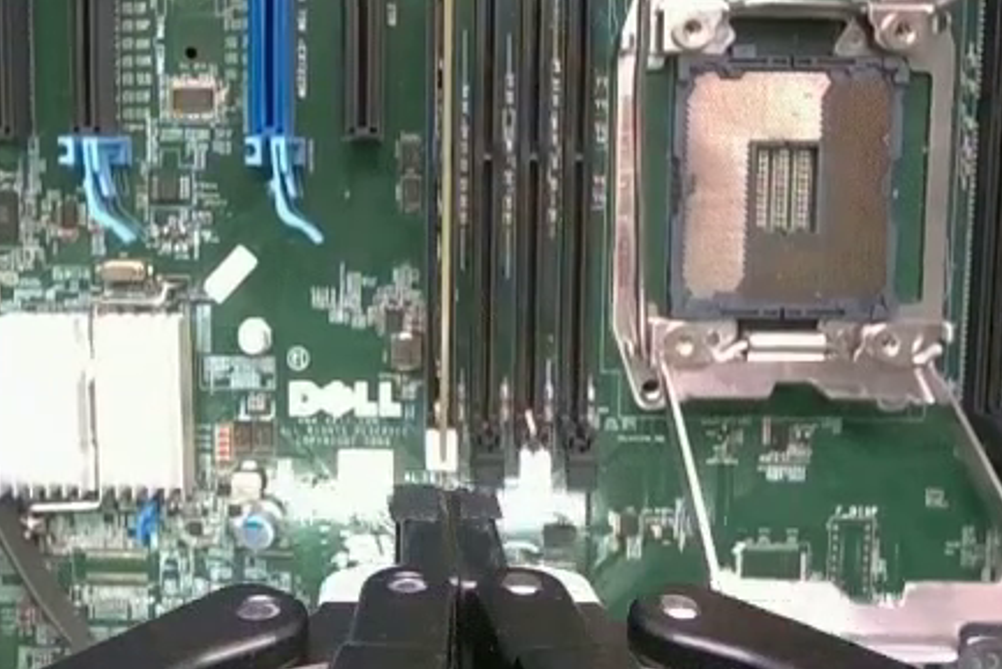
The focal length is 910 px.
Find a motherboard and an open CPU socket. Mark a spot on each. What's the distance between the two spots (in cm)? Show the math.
Motherboard: pixel (197, 21), depth ~ 20.9 cm
Open CPU socket: pixel (787, 174), depth ~ 20.6 cm
Difference in the image plane ~ 13.9 cm
Depth difference = 20.9 - 20.6 = 0.3 cm
Total distance = sqrt(difference in the image plane**2 + depth difference**2) = sqrt(13.9**2 + 0.3**2) = 13.9 cm
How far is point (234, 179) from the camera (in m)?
0.211
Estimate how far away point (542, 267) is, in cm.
20.8
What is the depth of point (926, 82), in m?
0.206
